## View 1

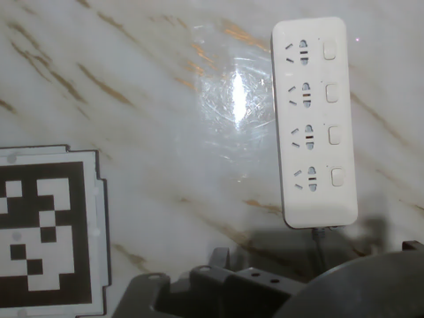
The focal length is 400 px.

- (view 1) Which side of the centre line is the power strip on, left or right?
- right
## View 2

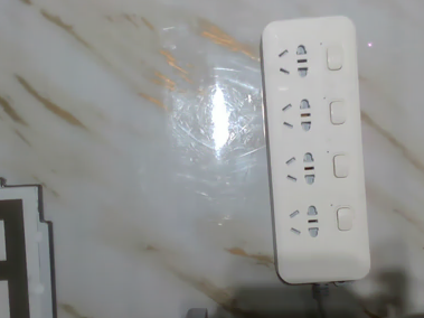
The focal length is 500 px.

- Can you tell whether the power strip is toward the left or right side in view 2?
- right
